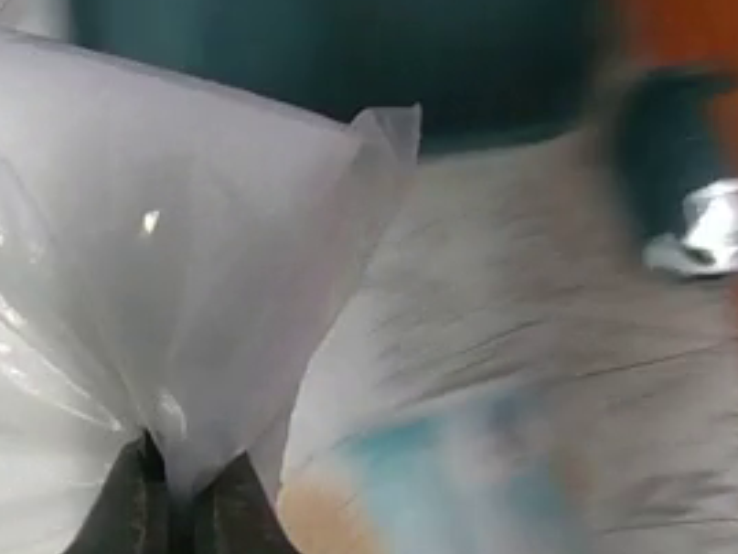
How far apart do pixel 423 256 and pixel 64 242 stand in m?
0.241

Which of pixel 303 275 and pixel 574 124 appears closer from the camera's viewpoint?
pixel 303 275

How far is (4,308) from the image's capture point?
0.147 meters

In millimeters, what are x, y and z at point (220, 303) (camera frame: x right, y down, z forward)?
(-18, 3, 140)

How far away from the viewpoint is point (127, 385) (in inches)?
5.59

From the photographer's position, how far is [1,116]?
0.467 ft

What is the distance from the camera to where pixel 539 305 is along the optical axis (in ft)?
1.237

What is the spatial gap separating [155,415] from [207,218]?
0.96 inches

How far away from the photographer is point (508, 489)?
1.244 ft

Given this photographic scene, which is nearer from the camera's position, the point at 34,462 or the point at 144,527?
the point at 144,527

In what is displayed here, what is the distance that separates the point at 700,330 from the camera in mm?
375

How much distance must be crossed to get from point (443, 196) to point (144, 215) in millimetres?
240

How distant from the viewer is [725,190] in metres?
0.260

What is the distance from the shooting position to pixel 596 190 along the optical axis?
1.228ft

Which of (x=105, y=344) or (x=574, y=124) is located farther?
(x=574, y=124)

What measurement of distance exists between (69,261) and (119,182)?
11mm

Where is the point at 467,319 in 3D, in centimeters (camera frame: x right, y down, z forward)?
(2.9, 1.3, 37.8)
